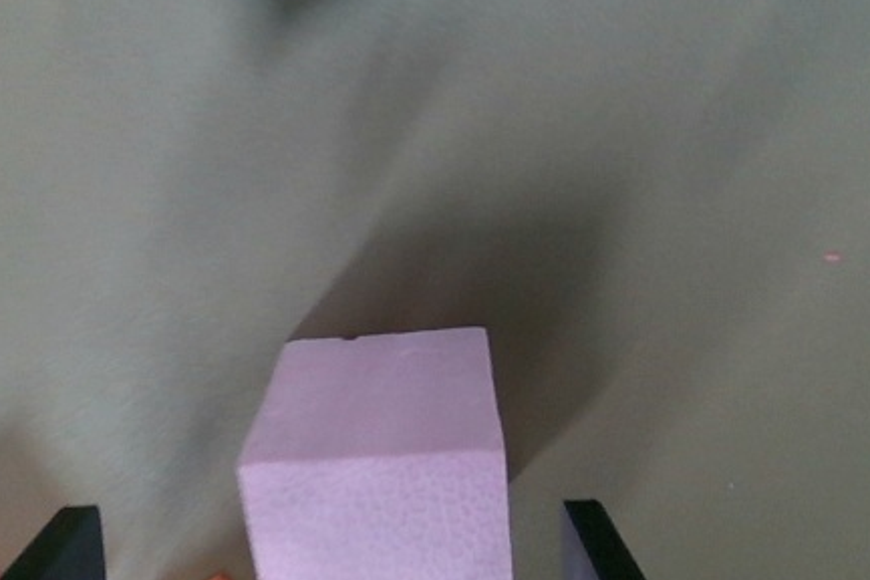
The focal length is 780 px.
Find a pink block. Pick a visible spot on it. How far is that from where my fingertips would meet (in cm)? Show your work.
Where the fingertips would meet: pixel (334, 512), depth ≈ 16.4 cm
Pink block: pixel (373, 456), depth ≈ 17.4 cm
Forward = object depth - fingertip depth = 17.4 - 16.4 = 1.0 cm
Right of the fingertips ≈ 0.8 cm
Down from the fingertips ≈ -0.9 cm
Total distance = √(forward² + right² + down²) = √(1.0² + 0.8² + (-0.9)²) = 1.6 cm
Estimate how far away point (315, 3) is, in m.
0.20
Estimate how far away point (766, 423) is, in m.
0.23
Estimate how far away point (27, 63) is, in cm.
20.9
